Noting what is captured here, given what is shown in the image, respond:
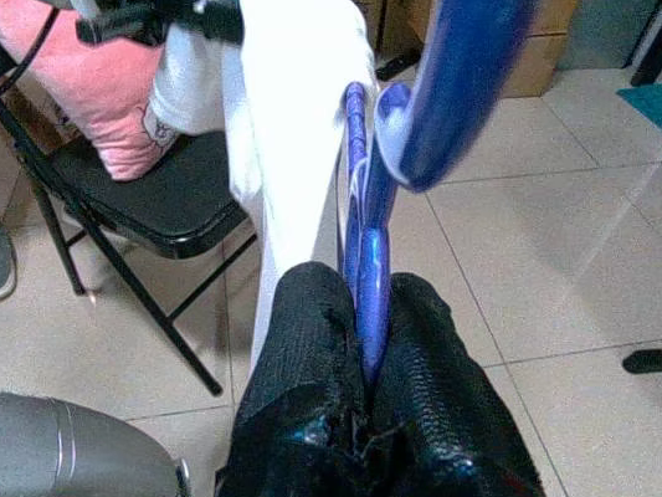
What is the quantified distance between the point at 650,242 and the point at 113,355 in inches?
48.90

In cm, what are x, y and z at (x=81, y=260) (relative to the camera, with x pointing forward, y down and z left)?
(117.3, 2.8, 60.4)

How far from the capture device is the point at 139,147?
2.569 feet

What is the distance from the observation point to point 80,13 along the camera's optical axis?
11.26 inches

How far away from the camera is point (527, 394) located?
37.84 inches

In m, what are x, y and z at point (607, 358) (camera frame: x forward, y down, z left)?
(1.010, 0.219, -0.550)

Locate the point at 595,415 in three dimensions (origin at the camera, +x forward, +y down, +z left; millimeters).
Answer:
(941, 310, -489)

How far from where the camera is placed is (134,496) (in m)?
0.469

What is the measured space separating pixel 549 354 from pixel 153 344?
2.659ft

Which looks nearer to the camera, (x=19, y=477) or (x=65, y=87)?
(x=19, y=477)

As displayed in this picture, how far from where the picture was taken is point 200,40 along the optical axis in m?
0.294

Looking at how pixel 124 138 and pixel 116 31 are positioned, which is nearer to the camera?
pixel 116 31

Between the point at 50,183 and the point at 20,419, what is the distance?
504mm

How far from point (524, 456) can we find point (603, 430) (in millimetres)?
1028

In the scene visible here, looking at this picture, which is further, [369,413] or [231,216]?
[231,216]

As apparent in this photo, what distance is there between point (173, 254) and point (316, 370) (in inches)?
29.04

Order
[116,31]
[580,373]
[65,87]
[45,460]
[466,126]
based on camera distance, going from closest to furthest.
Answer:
1. [466,126]
2. [116,31]
3. [45,460]
4. [65,87]
5. [580,373]

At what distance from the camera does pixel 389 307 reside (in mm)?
78

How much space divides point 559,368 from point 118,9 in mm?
991

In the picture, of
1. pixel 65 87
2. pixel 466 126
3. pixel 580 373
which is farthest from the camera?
pixel 580 373

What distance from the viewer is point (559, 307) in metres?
1.081

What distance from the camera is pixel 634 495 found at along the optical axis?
862mm

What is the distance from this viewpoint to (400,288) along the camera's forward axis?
3.37 inches
